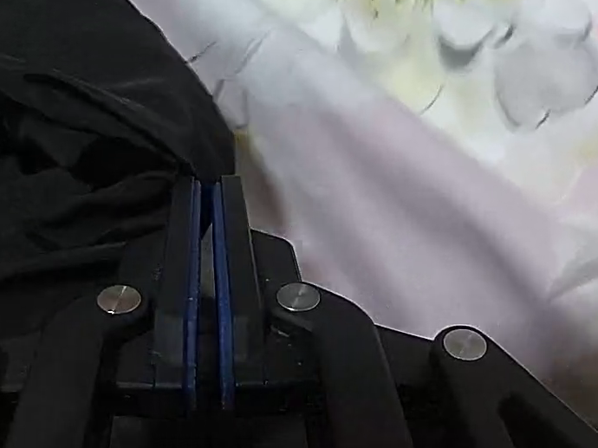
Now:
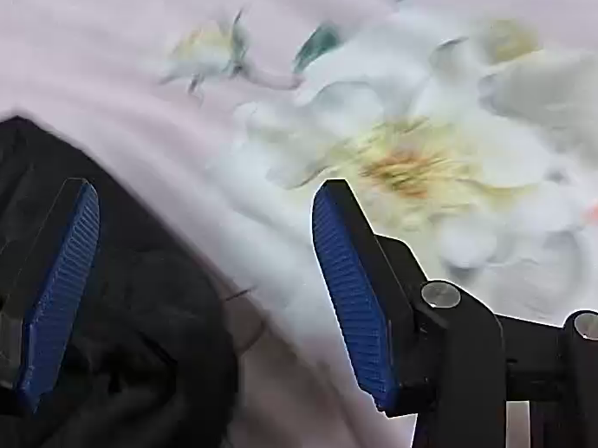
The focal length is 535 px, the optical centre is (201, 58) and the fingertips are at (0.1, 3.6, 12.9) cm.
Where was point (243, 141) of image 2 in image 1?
out of view
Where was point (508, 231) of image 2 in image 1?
[511, 20]
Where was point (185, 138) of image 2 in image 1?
out of view
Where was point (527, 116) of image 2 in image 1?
out of view
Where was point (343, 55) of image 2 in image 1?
out of view
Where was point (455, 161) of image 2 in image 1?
out of view
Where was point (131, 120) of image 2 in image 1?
out of view
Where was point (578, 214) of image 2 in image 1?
[587, 20]
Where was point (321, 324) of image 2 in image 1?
[282, 92]
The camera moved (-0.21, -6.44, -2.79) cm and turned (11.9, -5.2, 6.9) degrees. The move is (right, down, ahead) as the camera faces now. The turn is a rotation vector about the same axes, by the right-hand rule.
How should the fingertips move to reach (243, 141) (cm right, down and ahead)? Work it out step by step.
In image 1: out of view, so can't triangulate
Estimated depth: about 28.9 cm
Right of the camera = (x - centre x) * depth / focal length = (243 - 201) * 28.9 / 535 = 2.3 cm
Down from the camera = (y - centre y) * depth / focal length = (141 - 58) * 28.9 / 535 = 4.5 cm
Offset = (right, down, depth) - fingertips = (2.3, 4.5, 28.9) - (0.1, 3.6, 12.9) = (2.2, 0.9, 16.0) cm
If I closed now, would that point be between the fingertips? no
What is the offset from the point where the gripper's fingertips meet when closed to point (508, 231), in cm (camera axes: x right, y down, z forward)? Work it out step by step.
In image 1: (511, 20)
Lens distortion: too large to triangulate
Estimated depth: about 18.2 cm
Right of the camera: about 12.4 cm
Down from the camera: about 7.0 cm
Offset = (right, down, depth) - fingertips = (12.4, 7.0, 18.2) - (0.1, 3.6, 12.9) = (12.3, 3.4, 5.3) cm
If I closed now, would that point be between the fingertips? no
